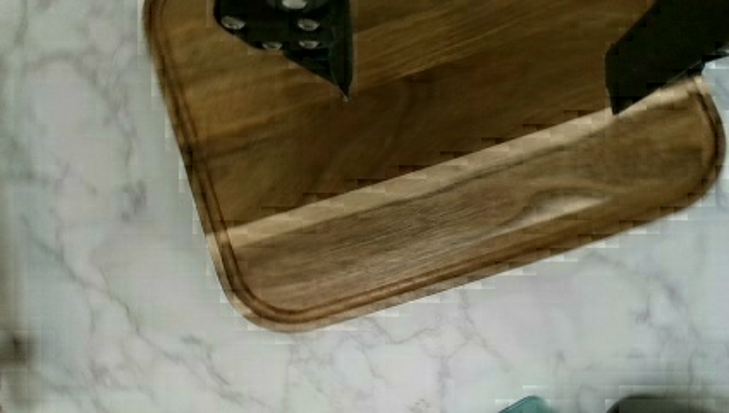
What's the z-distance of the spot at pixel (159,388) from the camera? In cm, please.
38.9 centimeters.
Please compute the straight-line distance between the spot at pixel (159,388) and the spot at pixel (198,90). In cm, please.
22.3 centimeters.
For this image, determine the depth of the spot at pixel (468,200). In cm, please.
39.4 centimeters.
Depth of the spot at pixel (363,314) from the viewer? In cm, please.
38.3 centimeters.
